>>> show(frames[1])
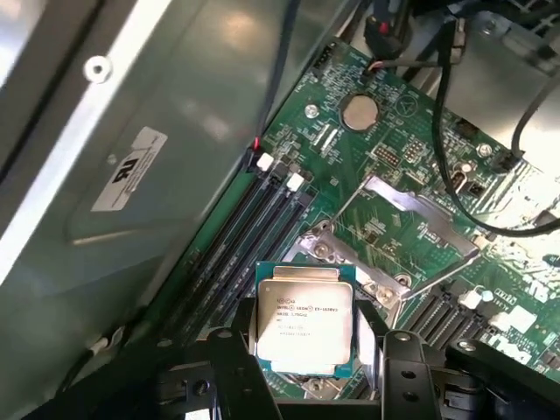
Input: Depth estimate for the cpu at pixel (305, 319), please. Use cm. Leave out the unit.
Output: 14.0
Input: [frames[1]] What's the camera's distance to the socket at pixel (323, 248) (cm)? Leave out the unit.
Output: 20.1
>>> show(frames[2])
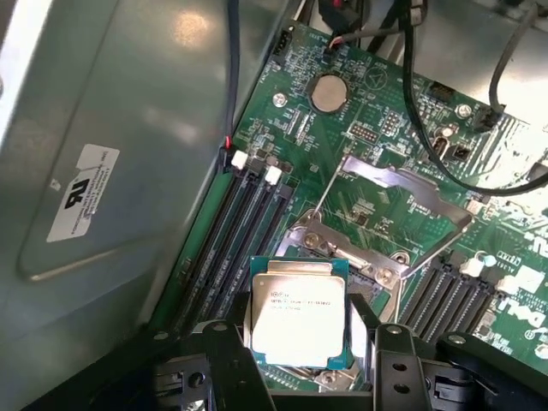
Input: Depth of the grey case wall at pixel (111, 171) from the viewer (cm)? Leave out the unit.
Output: 10.6
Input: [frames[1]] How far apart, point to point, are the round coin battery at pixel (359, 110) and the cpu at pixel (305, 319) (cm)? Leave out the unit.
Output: 12.3
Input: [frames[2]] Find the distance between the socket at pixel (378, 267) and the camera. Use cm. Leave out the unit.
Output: 18.5
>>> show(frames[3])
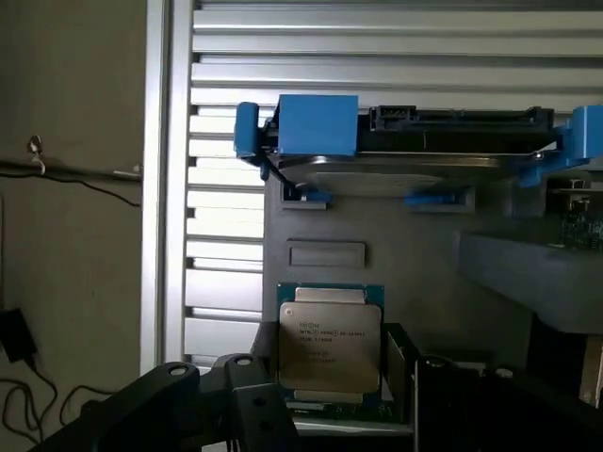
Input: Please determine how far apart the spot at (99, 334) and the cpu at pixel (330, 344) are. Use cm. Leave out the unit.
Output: 128.8
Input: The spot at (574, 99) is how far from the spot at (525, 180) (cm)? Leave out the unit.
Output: 17.4
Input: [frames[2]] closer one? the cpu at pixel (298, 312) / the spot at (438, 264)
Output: cpu at pixel (298, 312)
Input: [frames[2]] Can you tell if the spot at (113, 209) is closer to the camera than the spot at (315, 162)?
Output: Yes.
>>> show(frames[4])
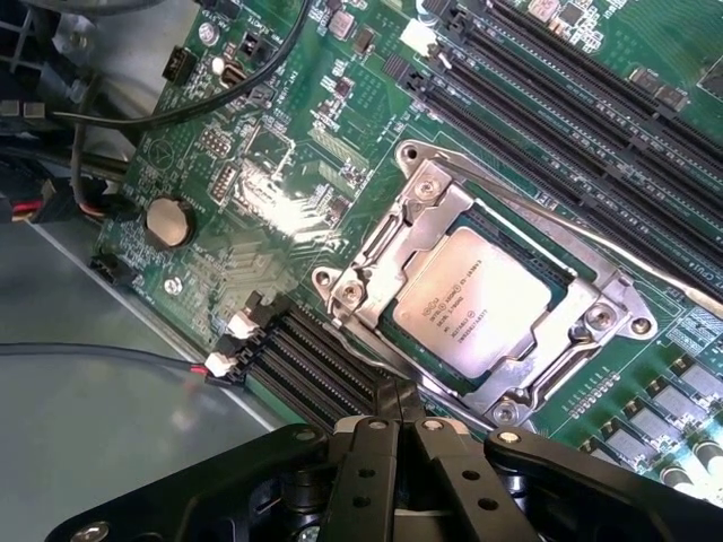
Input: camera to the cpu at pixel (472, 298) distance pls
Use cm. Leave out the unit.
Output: 14.9
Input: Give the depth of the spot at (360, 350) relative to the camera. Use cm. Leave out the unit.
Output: 17.1
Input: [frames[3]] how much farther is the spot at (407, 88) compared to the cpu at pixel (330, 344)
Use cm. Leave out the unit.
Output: 13.3
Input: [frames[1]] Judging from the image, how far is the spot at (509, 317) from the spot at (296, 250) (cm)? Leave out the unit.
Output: 13.0
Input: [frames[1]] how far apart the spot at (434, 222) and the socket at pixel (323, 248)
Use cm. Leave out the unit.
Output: 6.7
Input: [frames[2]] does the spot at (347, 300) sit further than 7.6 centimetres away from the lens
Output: Yes.
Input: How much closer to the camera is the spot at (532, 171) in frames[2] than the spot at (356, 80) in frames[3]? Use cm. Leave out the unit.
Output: 9.3
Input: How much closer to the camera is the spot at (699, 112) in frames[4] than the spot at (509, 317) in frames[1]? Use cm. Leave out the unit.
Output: 7.2
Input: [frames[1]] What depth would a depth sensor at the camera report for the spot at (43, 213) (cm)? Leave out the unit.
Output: 6.5
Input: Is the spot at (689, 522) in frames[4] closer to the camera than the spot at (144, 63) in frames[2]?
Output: Yes.
